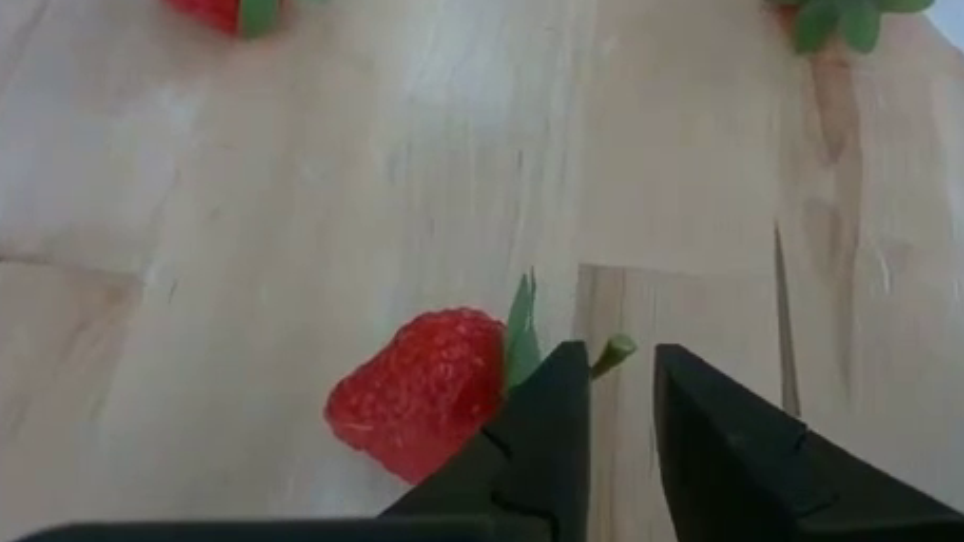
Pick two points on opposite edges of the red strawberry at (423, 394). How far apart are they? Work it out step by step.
Actual size ≈ 4.2 cm
Edges: (360, 450), (533, 299)
Apparent size = √((533 - 360)² + (450 - 299)²) = 230 px
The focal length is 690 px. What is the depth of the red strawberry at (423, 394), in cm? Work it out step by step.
Distance from the camera = focal length × actual size / apparent size = 690 × 4.2 / 230 = 12.6 cm
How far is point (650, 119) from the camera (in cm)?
16.2
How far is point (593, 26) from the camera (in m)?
0.17
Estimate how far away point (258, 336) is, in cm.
13.4
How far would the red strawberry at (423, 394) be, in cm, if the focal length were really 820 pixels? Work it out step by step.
Distance from the camera = focal length × actual size / apparent size = 820 × 4.2 / 230 = 15.0 cm
